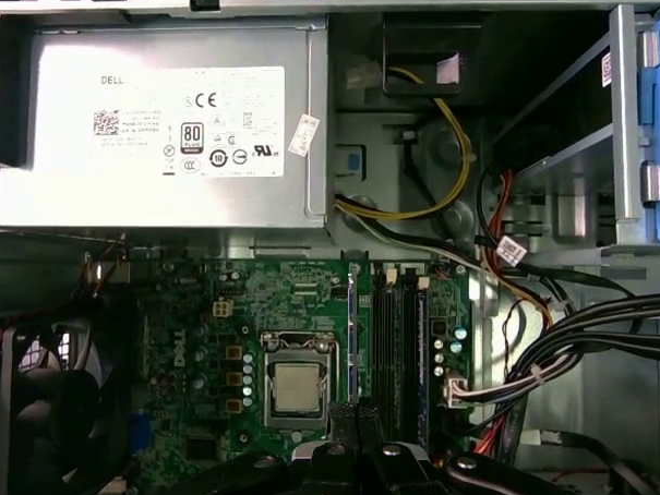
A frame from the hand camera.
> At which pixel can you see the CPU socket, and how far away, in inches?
x=299, y=383, 11.5 inches
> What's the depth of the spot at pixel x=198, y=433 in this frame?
About 11.7 inches.
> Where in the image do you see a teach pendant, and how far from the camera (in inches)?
I can't see the teach pendant here.
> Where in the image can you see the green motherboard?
x=201, y=313
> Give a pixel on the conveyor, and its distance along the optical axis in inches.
I don't see the conveyor anywhere in the frame.
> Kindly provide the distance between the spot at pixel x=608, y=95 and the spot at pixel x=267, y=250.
~8.4 inches
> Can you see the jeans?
no
